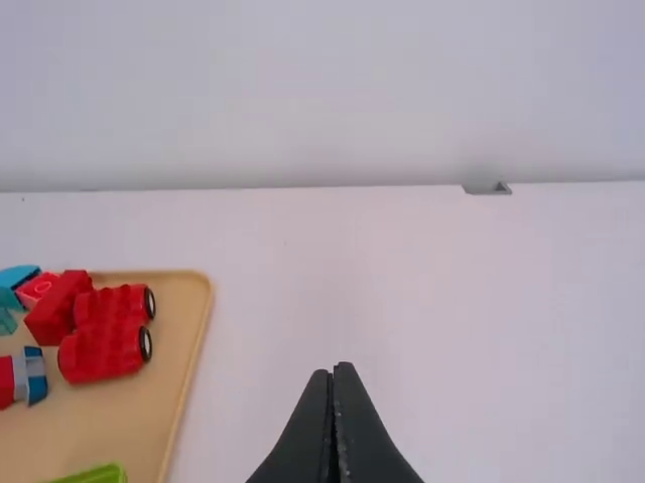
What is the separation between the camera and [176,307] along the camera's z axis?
369 millimetres

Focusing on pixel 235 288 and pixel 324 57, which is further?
pixel 324 57

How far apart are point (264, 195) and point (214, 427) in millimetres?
327

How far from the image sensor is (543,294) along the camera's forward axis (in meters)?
0.390

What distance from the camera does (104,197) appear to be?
21.11 inches

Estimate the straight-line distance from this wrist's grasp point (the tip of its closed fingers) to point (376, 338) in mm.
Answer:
259

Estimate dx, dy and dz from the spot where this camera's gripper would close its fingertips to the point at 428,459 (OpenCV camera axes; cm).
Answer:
(6.6, 11.1, 17.0)

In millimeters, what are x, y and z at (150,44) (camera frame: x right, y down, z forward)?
(-215, -239, 464)

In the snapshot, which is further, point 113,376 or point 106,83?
point 106,83

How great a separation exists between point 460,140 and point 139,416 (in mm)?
503

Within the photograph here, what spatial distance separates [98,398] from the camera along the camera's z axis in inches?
11.64

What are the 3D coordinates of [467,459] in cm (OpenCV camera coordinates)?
(9.2, 14.5, 26.5)

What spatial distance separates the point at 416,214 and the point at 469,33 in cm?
22.9

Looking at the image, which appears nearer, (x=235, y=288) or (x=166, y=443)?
(x=166, y=443)

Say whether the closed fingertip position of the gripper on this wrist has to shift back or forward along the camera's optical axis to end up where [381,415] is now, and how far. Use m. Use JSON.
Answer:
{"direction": "forward", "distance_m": 0.195}

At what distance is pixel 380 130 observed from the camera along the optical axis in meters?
0.543

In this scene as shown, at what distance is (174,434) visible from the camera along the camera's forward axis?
0.273 metres

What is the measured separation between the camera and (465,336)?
0.349 metres

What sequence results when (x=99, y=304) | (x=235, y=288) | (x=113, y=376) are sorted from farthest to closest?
(x=235, y=288) > (x=99, y=304) > (x=113, y=376)

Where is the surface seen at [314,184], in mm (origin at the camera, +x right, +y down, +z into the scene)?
(-24, -91, 588)

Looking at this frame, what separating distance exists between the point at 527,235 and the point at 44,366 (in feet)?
1.653

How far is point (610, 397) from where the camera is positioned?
30.1 cm

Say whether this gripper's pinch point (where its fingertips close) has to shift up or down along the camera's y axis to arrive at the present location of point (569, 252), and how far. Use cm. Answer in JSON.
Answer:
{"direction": "up", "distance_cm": 2.7}

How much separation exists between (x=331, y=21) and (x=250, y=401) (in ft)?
1.383

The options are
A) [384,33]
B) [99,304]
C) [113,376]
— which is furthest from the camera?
[384,33]

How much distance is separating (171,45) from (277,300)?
0.334 meters

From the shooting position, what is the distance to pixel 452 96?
0.520m
